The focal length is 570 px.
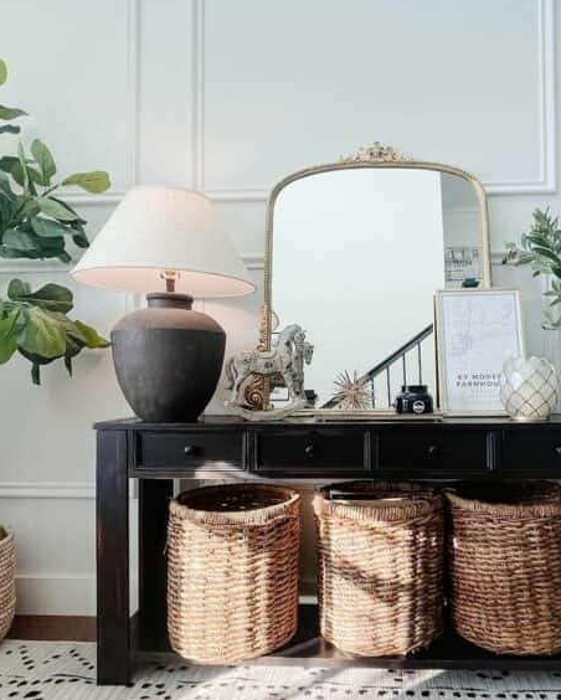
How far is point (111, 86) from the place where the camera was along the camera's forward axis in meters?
2.25

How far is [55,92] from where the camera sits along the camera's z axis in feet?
7.51

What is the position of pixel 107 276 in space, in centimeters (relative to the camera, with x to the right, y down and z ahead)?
(-55, -23, 194)

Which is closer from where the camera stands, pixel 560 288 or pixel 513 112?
pixel 560 288

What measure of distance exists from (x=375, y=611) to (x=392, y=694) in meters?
0.21

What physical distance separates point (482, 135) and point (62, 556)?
2175 millimetres

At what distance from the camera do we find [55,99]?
2.29 meters

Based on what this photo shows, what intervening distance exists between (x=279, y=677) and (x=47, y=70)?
7.42 feet

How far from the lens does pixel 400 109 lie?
81.4 inches

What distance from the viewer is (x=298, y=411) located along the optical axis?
1752 millimetres

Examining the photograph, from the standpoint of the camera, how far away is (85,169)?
226cm

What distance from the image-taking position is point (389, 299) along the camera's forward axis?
2000 mm

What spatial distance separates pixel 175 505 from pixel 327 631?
576 mm

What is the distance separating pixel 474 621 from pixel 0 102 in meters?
2.44

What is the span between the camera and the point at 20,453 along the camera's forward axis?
2.26 m

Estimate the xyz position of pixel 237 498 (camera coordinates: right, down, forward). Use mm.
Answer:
(-133, 492, 1904)

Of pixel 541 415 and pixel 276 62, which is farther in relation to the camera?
pixel 276 62

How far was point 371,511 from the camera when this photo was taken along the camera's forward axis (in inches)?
62.5

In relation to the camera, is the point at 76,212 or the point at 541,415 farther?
the point at 76,212

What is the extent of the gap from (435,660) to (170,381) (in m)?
1.06

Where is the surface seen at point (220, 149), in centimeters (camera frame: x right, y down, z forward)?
(-21, -73, 218)
